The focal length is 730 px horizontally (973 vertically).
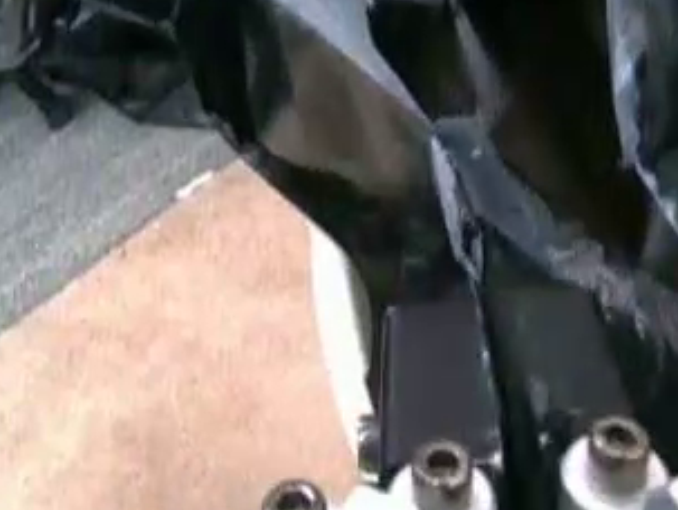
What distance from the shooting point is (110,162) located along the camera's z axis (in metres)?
0.808

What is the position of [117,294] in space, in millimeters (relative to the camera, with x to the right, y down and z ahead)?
(-208, 28, 705)

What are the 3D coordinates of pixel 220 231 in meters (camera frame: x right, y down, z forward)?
(-0.114, -0.017, 0.721)

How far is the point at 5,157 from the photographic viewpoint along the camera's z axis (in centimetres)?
84.9

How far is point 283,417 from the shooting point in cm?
60.5

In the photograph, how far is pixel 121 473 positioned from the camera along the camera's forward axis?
2.020 feet

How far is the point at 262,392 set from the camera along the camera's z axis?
2.039 ft

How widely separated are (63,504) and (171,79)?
1.172 feet

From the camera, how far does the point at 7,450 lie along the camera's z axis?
2.148 ft

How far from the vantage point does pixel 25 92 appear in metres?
0.842

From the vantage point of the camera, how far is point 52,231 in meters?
0.770

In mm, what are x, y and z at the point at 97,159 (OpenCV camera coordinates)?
(-261, -78, 813)

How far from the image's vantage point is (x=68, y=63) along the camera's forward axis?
2.704ft
